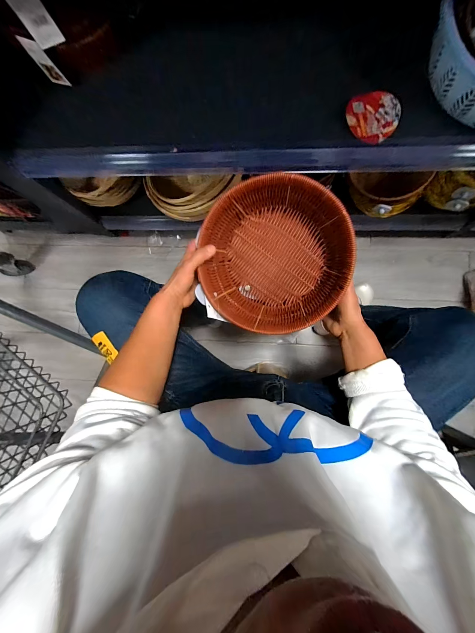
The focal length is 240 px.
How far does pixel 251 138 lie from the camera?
68.3cm

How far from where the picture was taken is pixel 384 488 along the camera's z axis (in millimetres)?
214

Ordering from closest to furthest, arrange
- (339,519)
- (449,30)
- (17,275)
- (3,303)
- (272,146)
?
(339,519)
(449,30)
(3,303)
(272,146)
(17,275)

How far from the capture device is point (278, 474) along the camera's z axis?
21.1cm

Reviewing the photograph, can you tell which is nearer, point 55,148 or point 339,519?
point 339,519

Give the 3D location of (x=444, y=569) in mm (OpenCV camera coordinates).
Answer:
(137, 168, 159)

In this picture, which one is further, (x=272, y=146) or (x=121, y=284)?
(x=272, y=146)

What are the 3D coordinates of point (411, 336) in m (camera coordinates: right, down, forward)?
(0.317, 0.036, 0.439)

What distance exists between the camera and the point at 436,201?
0.672 m

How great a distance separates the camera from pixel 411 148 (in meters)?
0.592

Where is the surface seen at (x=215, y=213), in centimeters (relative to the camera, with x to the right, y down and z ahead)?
(-3.6, -16.6, 38.8)

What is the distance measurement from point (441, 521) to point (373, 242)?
84.6 cm

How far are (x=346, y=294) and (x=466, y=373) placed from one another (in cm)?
21.7

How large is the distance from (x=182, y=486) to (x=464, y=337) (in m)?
0.464

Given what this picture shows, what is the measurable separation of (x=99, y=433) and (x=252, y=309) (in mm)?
292

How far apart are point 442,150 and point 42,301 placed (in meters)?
1.374

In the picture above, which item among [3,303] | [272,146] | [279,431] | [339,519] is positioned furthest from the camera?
[272,146]

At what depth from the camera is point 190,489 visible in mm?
194

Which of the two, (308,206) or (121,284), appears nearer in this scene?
(308,206)

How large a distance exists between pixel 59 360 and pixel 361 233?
43.07 inches

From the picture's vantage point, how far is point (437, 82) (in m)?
0.412

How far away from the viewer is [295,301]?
44.7 centimetres

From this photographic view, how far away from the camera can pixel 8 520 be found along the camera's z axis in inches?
6.35
